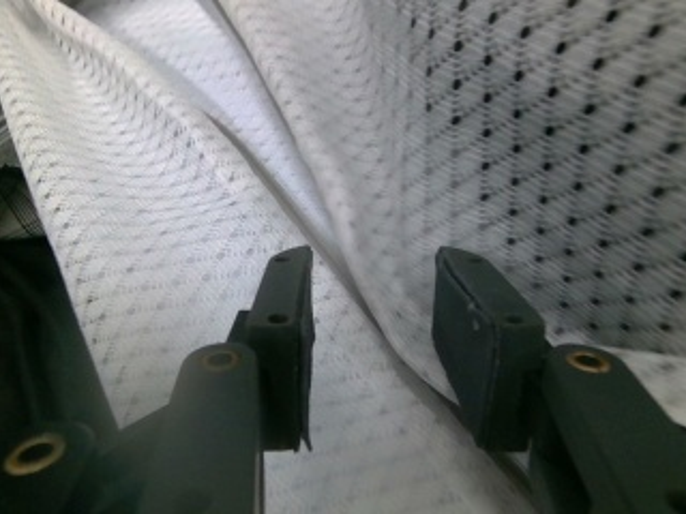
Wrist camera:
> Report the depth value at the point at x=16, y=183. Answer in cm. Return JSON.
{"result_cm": 26.9}
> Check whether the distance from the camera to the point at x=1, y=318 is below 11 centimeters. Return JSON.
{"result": false}
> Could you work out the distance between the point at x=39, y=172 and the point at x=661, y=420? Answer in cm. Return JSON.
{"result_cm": 19.7}
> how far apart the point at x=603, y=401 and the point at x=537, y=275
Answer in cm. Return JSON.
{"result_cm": 5.5}
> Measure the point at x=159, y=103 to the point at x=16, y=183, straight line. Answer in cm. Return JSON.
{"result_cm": 14.6}
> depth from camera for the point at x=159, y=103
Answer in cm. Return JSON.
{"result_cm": 18.6}
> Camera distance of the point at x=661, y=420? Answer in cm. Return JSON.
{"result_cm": 5.9}
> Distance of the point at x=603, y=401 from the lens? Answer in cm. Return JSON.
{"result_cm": 6.3}
